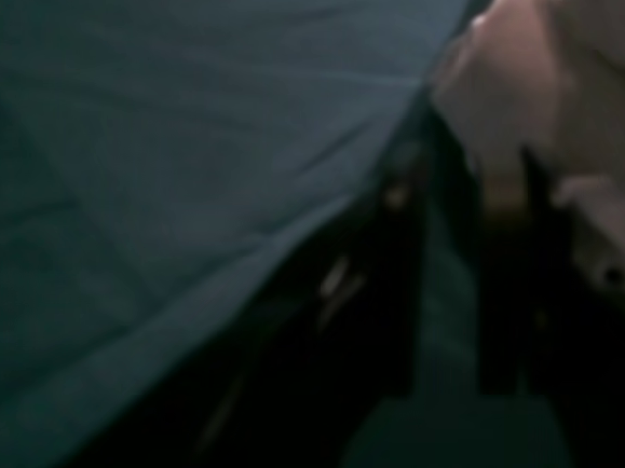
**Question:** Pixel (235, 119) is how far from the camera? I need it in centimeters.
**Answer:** 21.1

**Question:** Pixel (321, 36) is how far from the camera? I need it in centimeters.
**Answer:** 22.6

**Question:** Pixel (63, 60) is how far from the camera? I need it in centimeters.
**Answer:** 20.5

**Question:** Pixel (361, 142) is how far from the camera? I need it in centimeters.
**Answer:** 21.8

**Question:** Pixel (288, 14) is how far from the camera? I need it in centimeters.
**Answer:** 22.5

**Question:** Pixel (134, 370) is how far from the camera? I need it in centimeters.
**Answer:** 18.5

